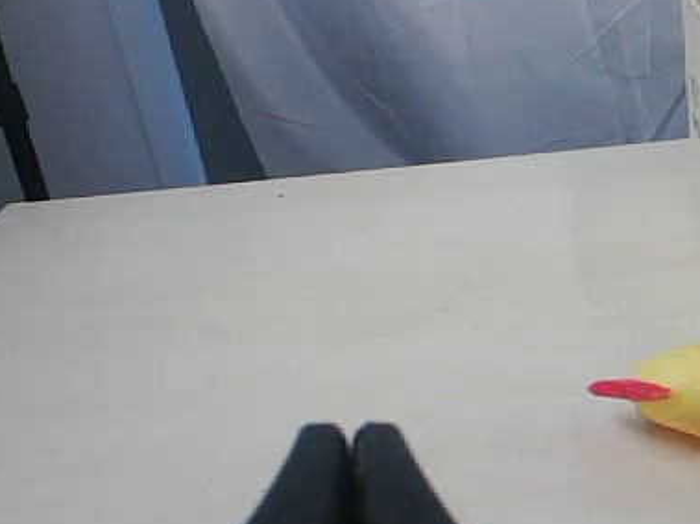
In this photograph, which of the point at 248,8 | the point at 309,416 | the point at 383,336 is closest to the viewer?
the point at 309,416

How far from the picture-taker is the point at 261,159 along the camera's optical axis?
41.82 inches

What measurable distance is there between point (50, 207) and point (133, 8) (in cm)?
41.3

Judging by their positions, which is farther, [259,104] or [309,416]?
[259,104]

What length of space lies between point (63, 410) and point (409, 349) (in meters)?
0.19

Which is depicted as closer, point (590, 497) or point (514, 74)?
point (590, 497)

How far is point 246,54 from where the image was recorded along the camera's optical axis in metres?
0.98

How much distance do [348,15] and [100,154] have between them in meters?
0.48

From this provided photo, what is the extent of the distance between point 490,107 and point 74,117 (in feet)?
1.95

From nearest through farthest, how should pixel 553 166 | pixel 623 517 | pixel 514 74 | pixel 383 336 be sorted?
pixel 623 517 < pixel 383 336 < pixel 553 166 < pixel 514 74

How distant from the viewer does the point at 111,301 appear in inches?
23.64

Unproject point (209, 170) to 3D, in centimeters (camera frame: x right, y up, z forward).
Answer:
(-18.3, 11.9, 117.7)

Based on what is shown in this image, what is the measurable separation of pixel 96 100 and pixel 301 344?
774mm

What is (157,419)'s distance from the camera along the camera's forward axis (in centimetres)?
47.6

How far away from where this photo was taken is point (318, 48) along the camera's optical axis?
93.4 centimetres

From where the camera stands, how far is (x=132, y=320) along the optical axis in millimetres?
574

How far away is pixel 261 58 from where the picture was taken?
38.39 inches

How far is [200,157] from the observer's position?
1.17m

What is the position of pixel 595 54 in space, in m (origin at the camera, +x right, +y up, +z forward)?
(0.220, 0.186, 0.816)

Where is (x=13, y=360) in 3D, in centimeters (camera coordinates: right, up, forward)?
(-20.4, -6.0, 55.3)

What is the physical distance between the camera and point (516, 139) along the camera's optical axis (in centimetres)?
89.7

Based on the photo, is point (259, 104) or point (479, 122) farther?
point (259, 104)

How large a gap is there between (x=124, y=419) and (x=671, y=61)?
0.57 metres
